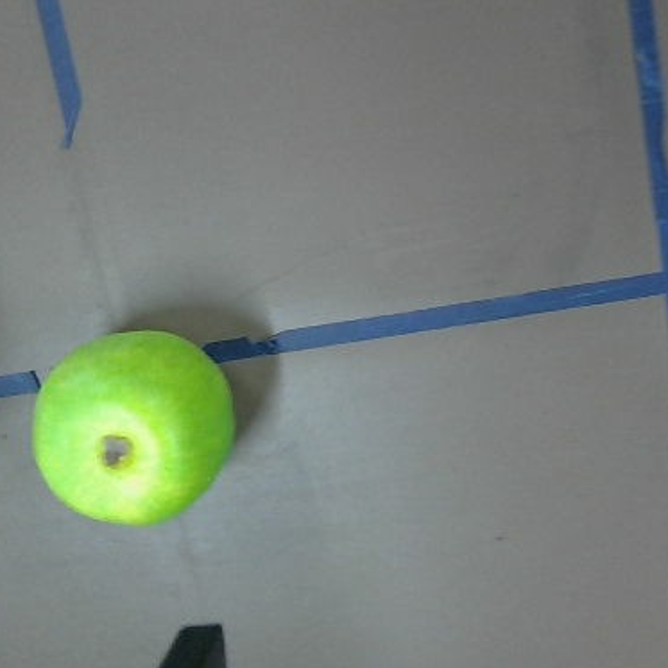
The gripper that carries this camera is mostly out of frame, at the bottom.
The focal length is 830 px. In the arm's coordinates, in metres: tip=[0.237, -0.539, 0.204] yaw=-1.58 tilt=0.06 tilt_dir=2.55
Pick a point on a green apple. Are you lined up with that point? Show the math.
Green apple: pixel (135, 407)
Where the gripper would land: (459, 396)
Offset right in the image: about -0.125 m
Offset up in the image: about 0.010 m
Image right, in the arm's axes = (cos(yaw), sin(yaw)) = (cos(-1.58), sin(-1.58)) = (-0.009, -1.000)
Image up, in the arm's axes = (-sin(yaw), cos(yaw)) = (1.000, -0.009)
Move = offset right * image right + offset up * image up = -0.125 * (-0.009, -1.000) + 0.010 * (1.000, -0.009) = (0.011, 0.125) m
Goal = tip + move = (0.237, -0.539) + (0.011, 0.125) = (0.248, -0.414) m
Length of the move = sqrt(0.011^2 + 0.125^2) = 0.125 m
Lined up (within 0.02 m)? 0.125 >= 0.02, so no
